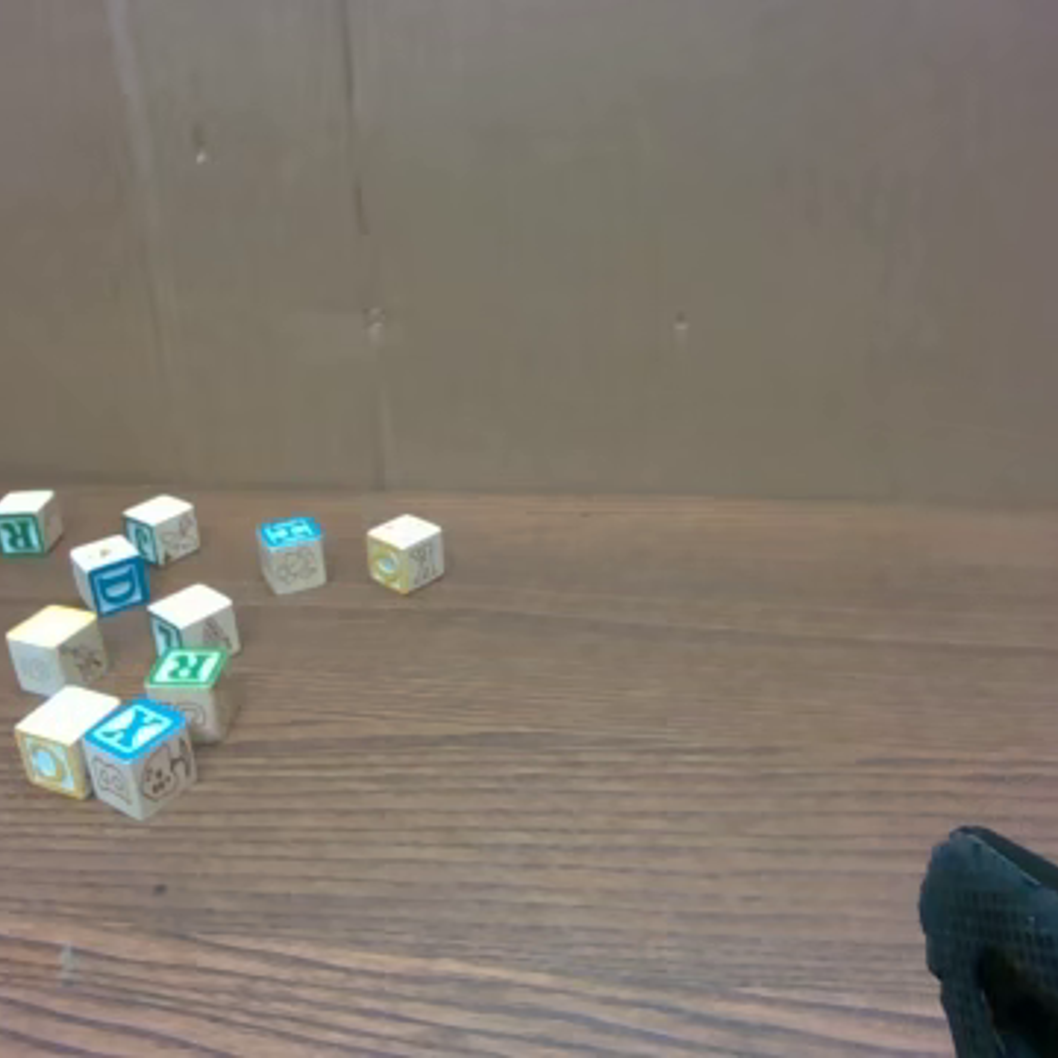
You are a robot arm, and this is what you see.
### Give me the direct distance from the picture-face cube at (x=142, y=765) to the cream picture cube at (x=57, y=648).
roughly 103 millimeters

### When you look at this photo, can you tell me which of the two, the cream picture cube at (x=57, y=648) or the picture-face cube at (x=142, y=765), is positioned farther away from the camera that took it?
the cream picture cube

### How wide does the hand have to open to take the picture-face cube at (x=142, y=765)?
roughly 44 millimeters

